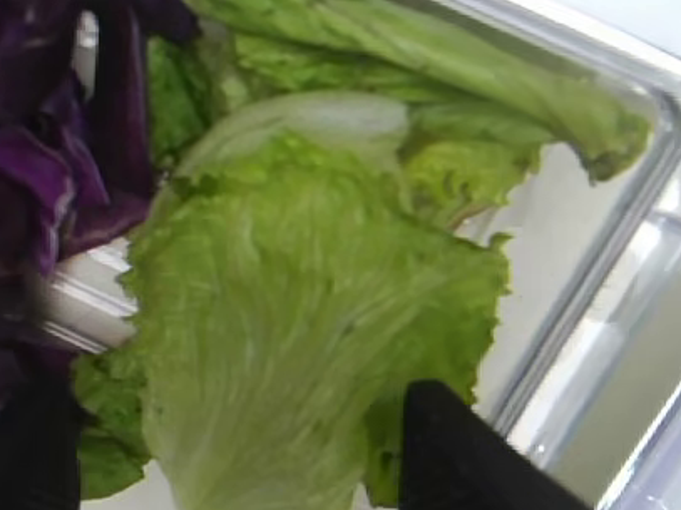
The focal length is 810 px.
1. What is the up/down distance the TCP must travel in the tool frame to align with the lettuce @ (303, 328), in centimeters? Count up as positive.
0.4
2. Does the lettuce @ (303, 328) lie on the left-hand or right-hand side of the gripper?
right
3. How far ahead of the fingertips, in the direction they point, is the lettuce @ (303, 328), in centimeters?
2.7
